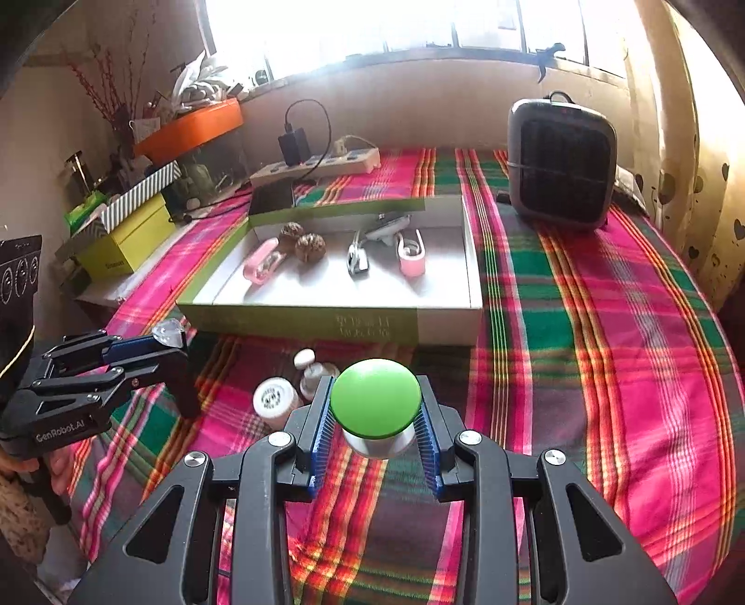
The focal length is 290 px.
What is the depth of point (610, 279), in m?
0.189
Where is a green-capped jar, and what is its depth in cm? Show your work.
Pixel: (377, 410)
Edge pixels: (329, 399), (417, 416)
Size in pixels = √((417 - 329)² + (416 - 399)²) = 90 px
True size ≈ 3.2 cm
Distance from the camera = focal length × true size / size in pixels = 290 × 3.2 / 90 = 10.3 cm
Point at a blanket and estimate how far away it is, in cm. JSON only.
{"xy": [604, 326], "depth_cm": 16.1}
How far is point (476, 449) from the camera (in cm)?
7.2
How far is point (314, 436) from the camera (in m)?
0.081
